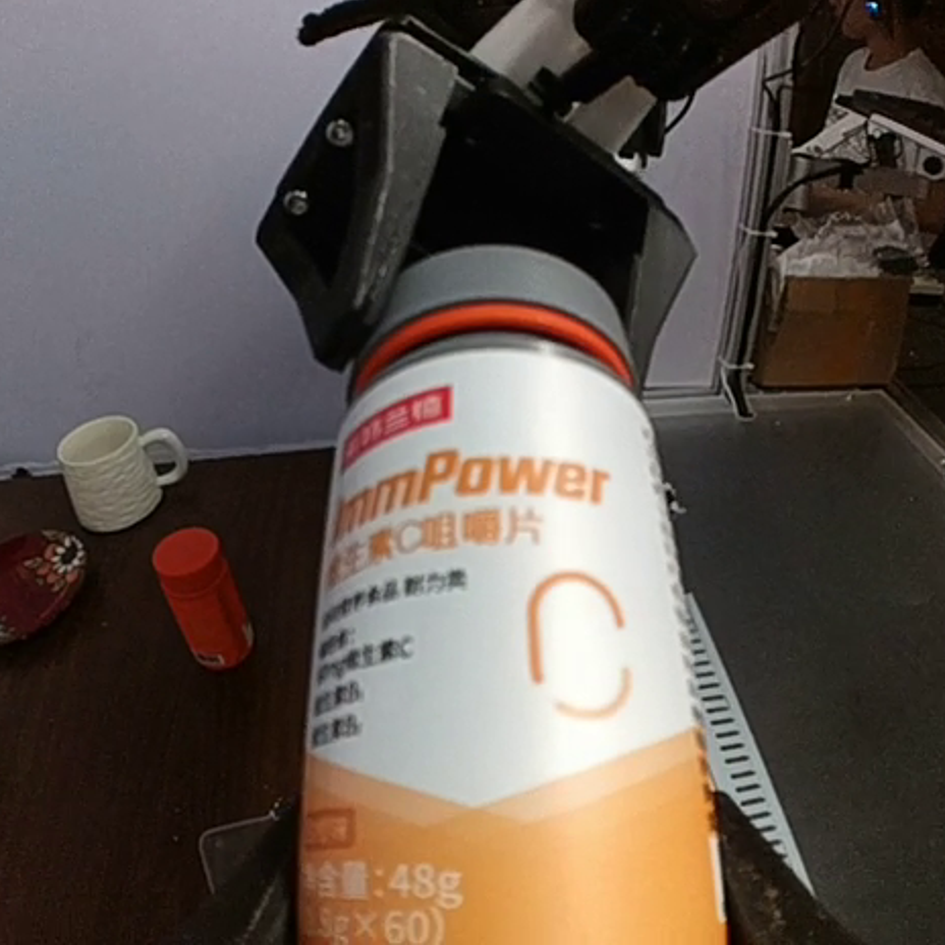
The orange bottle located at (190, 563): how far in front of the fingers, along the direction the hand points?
About 12.4 in.
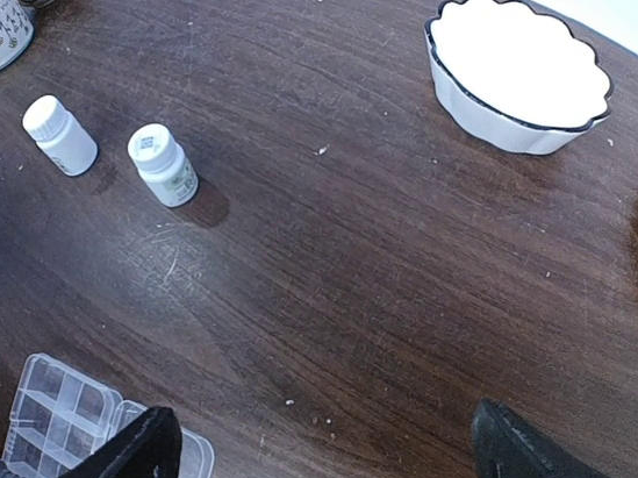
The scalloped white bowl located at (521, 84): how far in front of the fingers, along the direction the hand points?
About 8.6 in.
